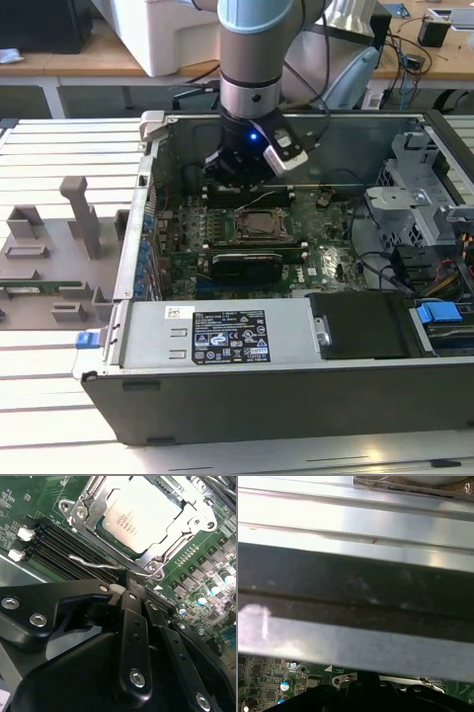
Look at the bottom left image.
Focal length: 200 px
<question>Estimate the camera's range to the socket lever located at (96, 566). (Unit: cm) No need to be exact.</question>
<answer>17 cm</answer>
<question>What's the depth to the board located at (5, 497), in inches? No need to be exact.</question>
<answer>6 in</answer>
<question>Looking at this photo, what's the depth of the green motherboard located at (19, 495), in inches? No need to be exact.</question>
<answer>6 in</answer>
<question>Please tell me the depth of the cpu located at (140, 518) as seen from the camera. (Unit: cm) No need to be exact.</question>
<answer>14 cm</answer>
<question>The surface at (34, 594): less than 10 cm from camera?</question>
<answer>yes</answer>
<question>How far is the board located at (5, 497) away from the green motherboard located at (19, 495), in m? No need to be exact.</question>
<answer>0.01 m</answer>
